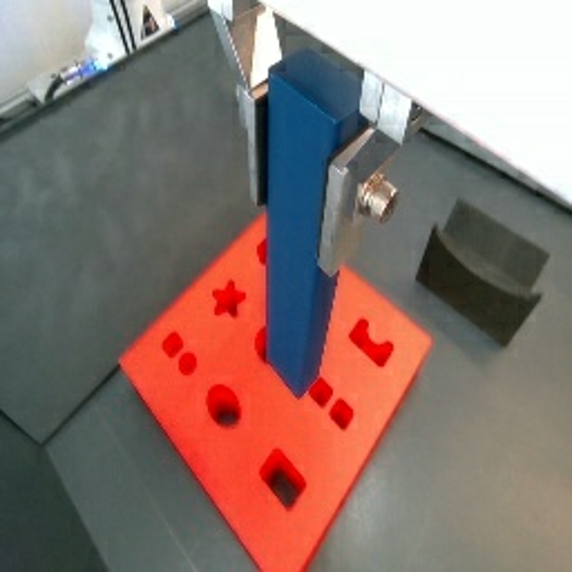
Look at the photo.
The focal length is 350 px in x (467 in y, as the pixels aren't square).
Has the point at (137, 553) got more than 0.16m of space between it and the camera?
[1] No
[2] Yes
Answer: 2
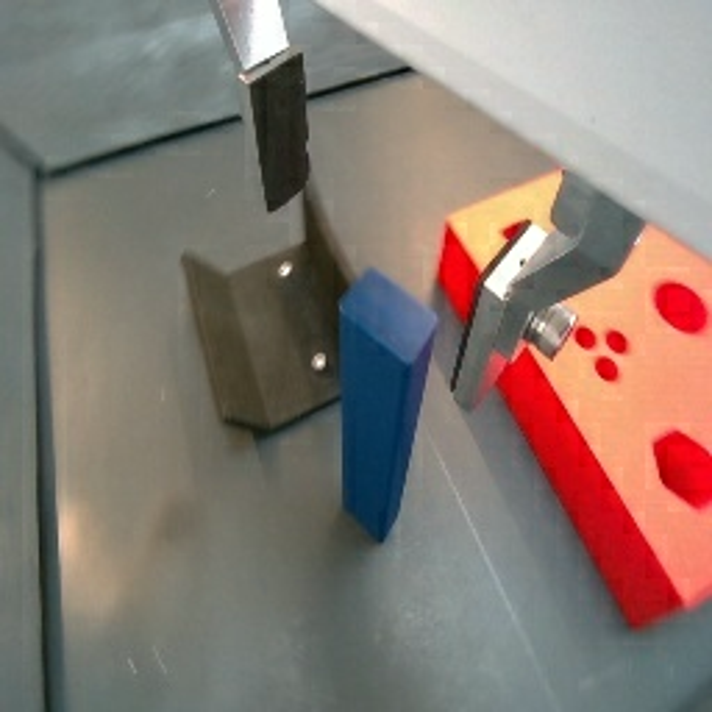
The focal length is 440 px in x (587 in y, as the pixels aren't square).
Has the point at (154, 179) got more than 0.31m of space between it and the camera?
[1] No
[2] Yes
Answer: 2
